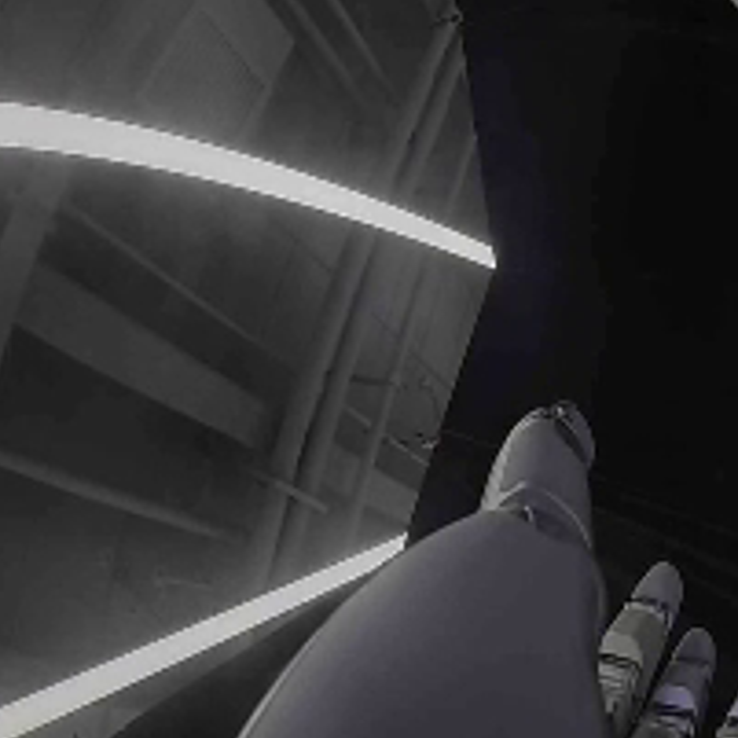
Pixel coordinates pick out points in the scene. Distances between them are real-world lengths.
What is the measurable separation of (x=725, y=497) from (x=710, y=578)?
17.7cm

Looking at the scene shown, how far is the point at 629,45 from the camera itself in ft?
3.601

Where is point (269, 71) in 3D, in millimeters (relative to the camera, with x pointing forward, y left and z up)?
(2540, 564, 1261)

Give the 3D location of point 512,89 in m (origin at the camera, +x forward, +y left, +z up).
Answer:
(1.470, -0.415, 0.727)

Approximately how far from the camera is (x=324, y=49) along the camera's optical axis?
8.550ft

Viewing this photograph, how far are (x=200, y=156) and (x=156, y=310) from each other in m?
0.844

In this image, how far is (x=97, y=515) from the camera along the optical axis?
2.115 m

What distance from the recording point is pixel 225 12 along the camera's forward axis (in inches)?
90.69

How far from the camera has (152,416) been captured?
227.5 cm

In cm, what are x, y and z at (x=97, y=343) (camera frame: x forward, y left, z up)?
(203.0, 116.9, 12.4)

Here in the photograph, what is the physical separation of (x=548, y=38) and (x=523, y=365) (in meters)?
0.877

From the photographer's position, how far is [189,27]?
220.4cm

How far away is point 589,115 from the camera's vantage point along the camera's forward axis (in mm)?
1310

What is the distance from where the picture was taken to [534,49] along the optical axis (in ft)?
4.369

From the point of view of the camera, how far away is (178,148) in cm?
151.9

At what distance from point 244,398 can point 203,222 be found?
0.737 m

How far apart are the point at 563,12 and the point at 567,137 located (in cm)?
32.1

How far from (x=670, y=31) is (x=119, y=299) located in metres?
2.153
